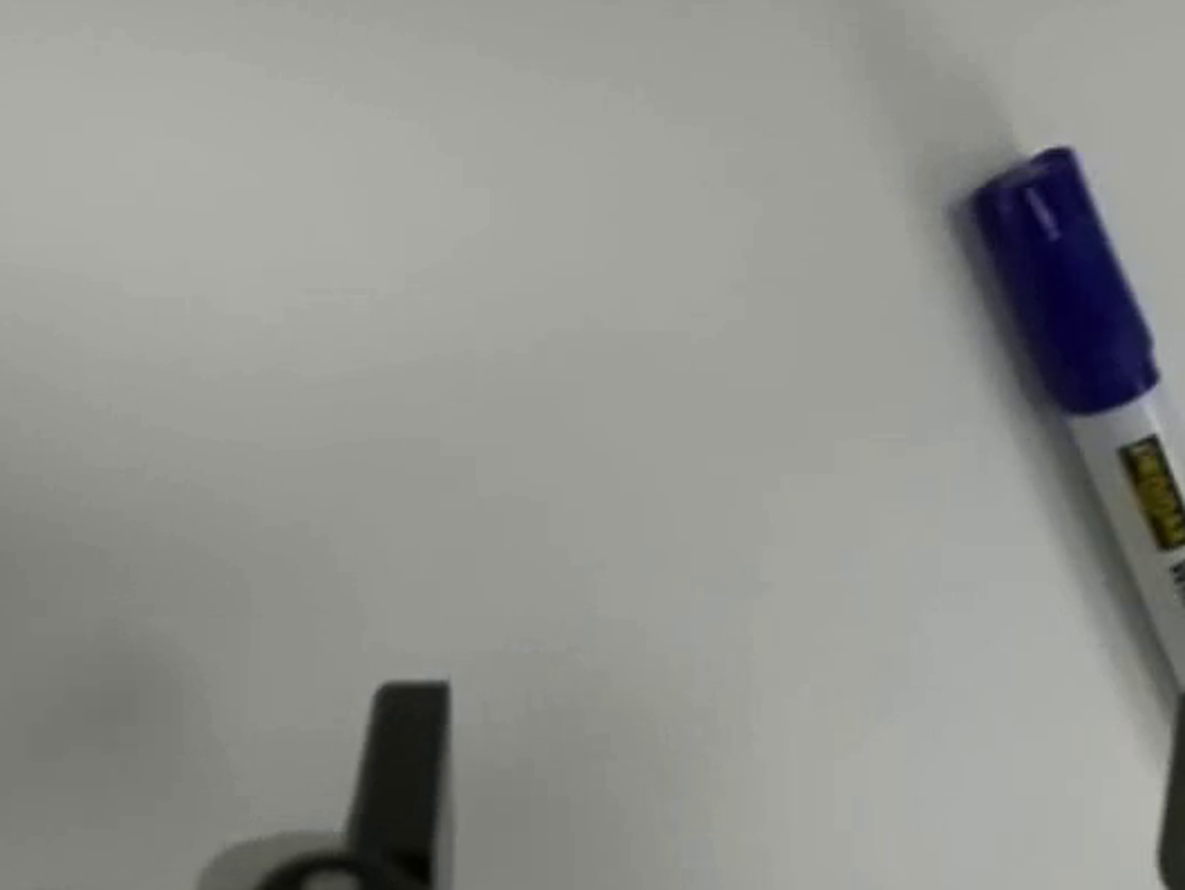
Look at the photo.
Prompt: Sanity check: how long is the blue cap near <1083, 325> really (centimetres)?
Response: End to end, the blue cap near <1083, 325> spans about 4.0 centimetres.

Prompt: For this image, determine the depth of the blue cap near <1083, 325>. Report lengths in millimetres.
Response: The distance between the lens and the blue cap near <1083, 325> is 245 millimetres.

